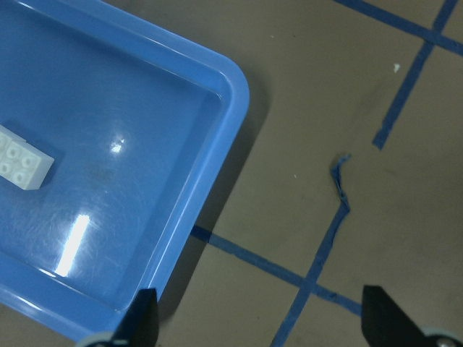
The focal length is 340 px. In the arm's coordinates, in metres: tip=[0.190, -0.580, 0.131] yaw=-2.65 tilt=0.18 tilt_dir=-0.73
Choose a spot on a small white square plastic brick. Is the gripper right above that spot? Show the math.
Small white square plastic brick: pixel (24, 165)
Where the gripper would land: (257, 248)
Offset right in the image: about -0.199 m
Offset up in the image: about 0.076 m
Image right, in the arm's axes = (cos(yaw), sin(yaw)) = (cos(-2.65), sin(-2.65)) = (-0.882, -0.472)
Image up, in the arm's axes = (-sin(yaw), cos(yaw)) = (0.472, -0.882)
Move = offset right * image right + offset up * image up = -0.199 * (-0.882, -0.472) + 0.076 * (0.472, -0.882) = (0.211, 0.027) m
Target = tip + move = (0.190, -0.580) + (0.211, 0.027) = (0.401, -0.553) m
Distance to move = sqrt(0.211^2 + 0.027^2) = 0.213 m
Lined up (within 0.02 m)? 0.213 >= 0.02, so no
